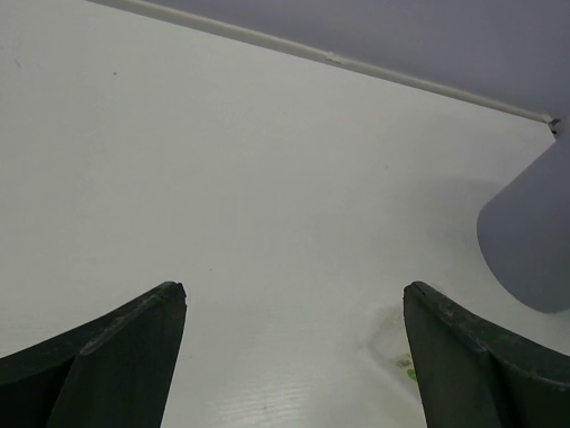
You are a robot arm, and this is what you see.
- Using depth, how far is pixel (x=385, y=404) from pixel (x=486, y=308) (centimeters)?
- roughly 21.2 cm
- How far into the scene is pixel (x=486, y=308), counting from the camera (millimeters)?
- 549 mm, roughly.
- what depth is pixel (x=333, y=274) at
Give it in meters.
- Estimated at 0.491 m.
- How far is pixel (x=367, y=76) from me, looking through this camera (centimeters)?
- Roughly 71.8 cm from the viewpoint.
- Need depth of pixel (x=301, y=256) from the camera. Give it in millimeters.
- Roughly 489 mm from the viewpoint.
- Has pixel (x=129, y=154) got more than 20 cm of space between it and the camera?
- yep
